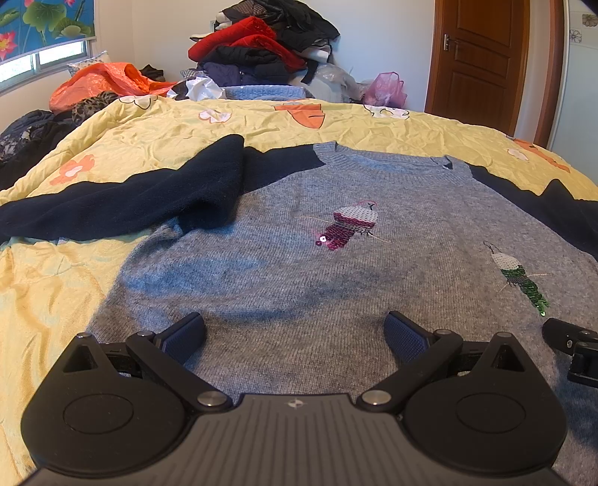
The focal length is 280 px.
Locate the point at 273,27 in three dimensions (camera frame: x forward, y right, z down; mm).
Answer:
(1301, -128, -1348)

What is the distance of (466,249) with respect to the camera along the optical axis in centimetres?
18.8

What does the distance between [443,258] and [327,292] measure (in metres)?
0.092

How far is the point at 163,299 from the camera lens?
0.151 m

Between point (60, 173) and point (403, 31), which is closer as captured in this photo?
point (60, 173)

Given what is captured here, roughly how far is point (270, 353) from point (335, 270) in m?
0.068

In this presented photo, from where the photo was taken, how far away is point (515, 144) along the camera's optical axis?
1.547 ft

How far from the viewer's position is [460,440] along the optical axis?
3.9 cm

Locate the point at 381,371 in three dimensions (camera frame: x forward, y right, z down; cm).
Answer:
(12.0, 4.2, 5.9)

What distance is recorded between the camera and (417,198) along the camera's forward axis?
0.811 feet

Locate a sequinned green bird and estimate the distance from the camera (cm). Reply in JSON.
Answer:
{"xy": [520, 275], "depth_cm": 16.5}

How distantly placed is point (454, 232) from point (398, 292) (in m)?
0.093

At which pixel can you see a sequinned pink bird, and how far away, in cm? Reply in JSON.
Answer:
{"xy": [350, 224], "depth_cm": 21.3}

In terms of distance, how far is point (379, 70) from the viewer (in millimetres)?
1781

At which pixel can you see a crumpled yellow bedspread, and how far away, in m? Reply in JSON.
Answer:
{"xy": [56, 284], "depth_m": 0.156}

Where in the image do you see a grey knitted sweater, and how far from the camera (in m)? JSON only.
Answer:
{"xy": [307, 262], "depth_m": 0.177}

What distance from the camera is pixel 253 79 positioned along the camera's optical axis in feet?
4.257

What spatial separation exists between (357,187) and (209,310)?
0.593 ft

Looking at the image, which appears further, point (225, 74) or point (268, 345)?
point (225, 74)

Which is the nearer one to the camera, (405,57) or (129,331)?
(129,331)

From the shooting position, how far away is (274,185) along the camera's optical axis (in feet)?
0.837
